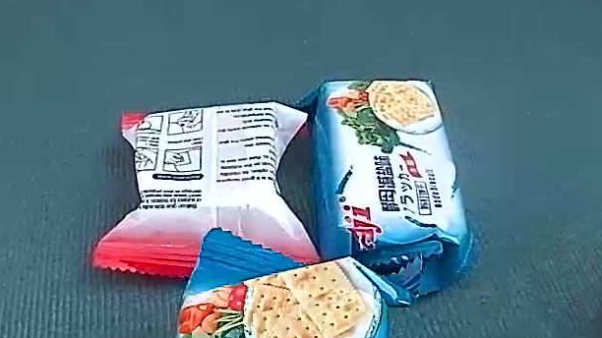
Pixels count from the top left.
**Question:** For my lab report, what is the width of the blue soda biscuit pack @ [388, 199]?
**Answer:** Roughly 0.044 m.

